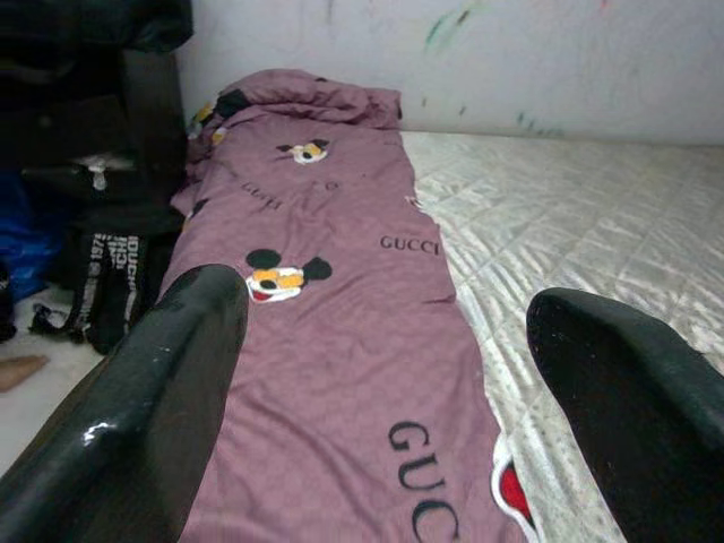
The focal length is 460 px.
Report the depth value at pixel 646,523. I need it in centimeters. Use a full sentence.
The z-distance from the camera to pixel 646,523 is 6.7 cm.

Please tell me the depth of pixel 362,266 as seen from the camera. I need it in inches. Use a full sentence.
In camera coordinates, pixel 362,266 has a depth of 28.8 in.

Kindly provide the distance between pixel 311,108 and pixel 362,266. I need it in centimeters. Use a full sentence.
The estimated distance from pixel 362,266 to pixel 311,108 is 64.4 cm.

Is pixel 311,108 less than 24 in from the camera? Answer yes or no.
no

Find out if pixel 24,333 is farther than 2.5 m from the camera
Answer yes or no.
no

